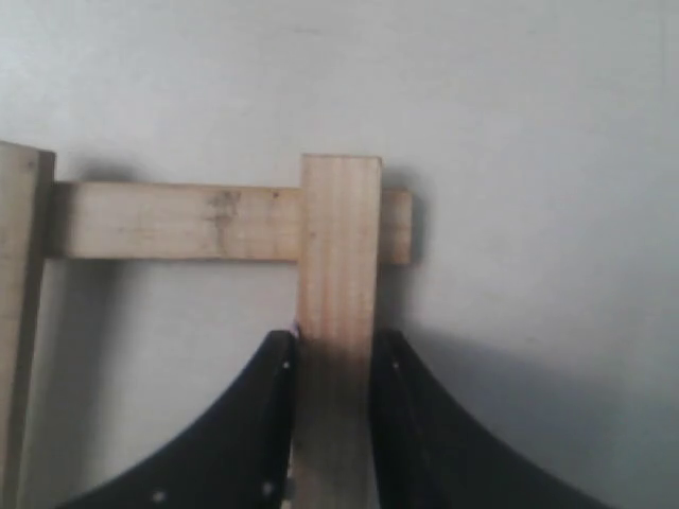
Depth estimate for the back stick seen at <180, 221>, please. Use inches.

About 4.3 inches

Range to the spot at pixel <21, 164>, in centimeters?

About 10.3 centimeters

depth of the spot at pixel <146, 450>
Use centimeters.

About 13.4 centimeters

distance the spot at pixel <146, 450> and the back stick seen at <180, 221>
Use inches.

About 2.5 inches

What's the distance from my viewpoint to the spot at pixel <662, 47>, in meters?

About 0.120 meters

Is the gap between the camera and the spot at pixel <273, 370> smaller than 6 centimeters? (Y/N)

N

